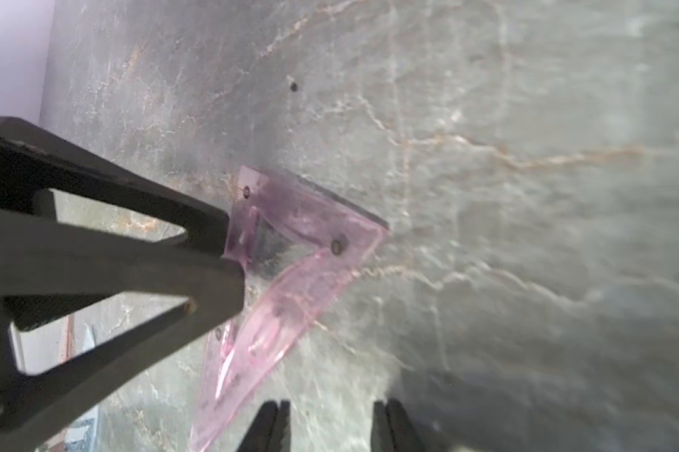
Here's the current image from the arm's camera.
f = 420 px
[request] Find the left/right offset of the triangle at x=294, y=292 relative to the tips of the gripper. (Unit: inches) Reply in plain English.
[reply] Probably 0.4 inches to the left.
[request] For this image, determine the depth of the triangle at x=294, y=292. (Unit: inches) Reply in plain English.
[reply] Estimated at 5.2 inches.
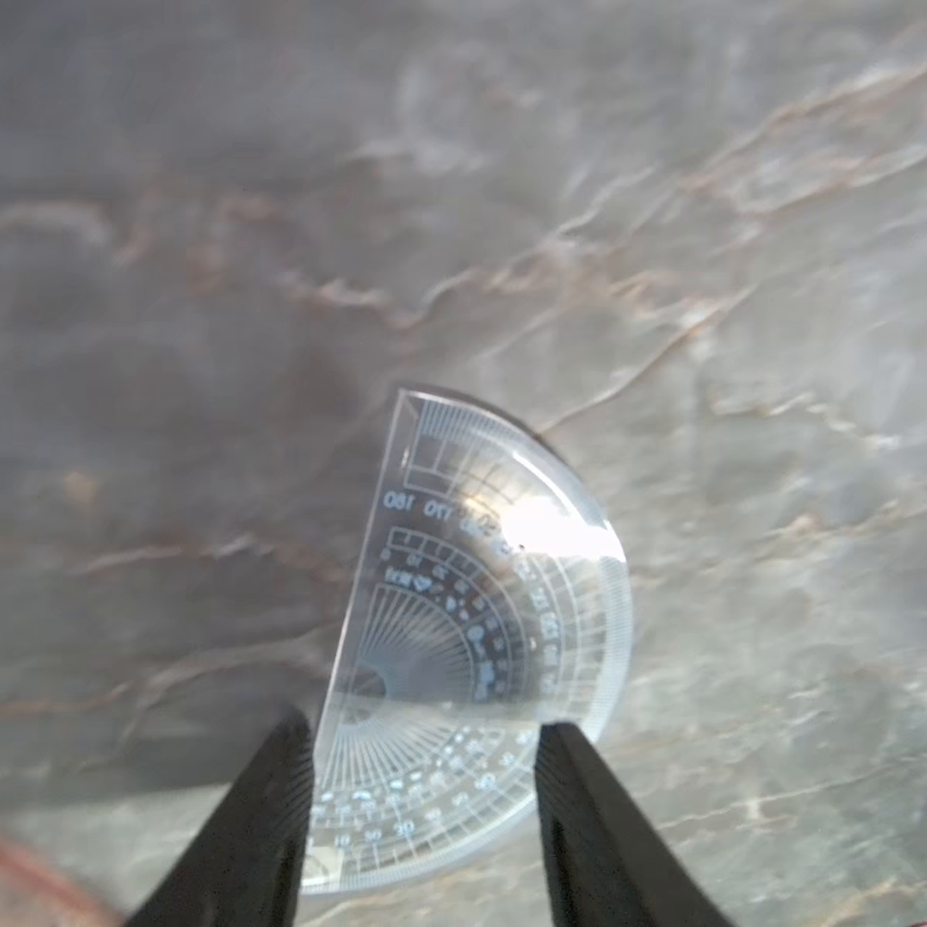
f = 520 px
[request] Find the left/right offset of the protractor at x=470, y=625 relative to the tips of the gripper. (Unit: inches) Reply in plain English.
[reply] Probably 0.4 inches to the right.
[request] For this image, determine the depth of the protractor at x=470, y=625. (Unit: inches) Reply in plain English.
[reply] Estimated at 3.7 inches.
